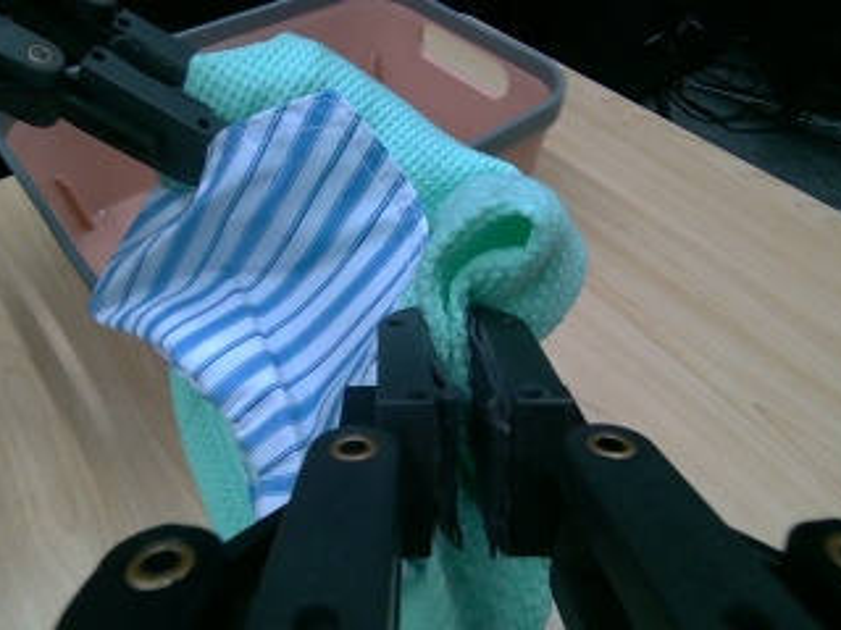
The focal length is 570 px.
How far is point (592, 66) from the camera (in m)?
1.511
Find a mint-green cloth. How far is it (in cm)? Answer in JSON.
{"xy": [505, 255], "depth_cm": 9.8}
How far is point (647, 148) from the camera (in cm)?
42.6
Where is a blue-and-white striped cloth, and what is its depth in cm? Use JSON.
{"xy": [261, 269], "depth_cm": 14.1}
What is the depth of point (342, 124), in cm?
13.5
